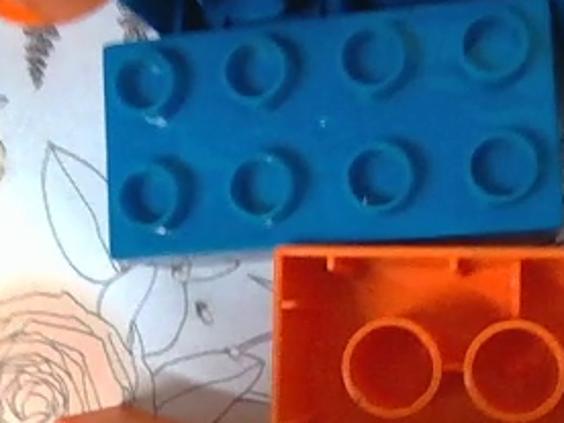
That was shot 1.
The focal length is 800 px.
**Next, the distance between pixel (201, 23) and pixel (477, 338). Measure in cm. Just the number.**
6.6

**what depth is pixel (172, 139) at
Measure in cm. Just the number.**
11.6

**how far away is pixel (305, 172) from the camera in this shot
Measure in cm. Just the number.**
11.0

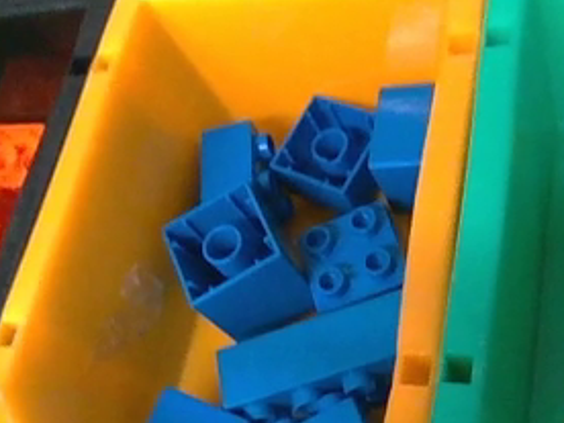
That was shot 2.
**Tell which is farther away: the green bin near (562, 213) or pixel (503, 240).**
green bin near (562, 213)

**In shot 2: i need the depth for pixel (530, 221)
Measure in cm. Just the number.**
21.4

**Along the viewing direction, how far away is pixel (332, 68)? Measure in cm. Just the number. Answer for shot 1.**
11.1

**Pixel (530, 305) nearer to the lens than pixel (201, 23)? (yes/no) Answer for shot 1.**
yes

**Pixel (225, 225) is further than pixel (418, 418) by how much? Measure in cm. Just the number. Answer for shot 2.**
8.9

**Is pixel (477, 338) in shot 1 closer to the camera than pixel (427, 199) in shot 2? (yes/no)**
yes

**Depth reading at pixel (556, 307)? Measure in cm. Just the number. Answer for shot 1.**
10.2

